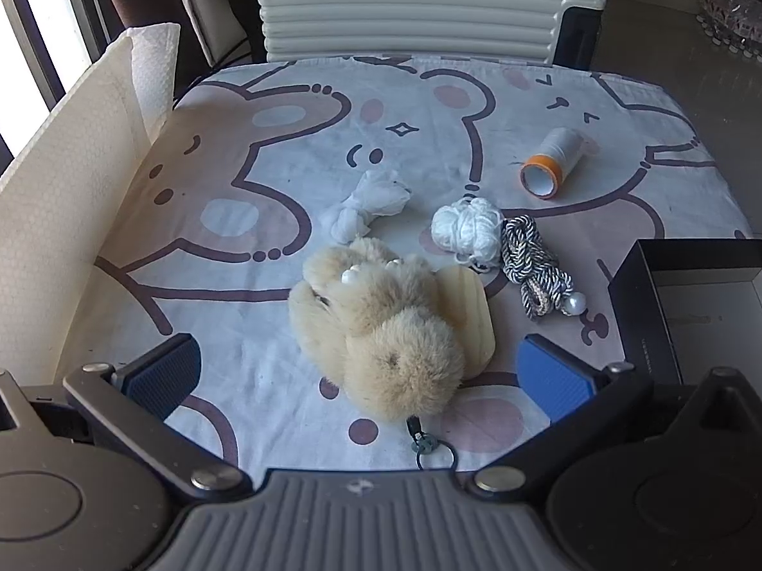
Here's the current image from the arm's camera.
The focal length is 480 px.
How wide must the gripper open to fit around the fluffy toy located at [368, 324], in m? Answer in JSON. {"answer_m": 0.095}
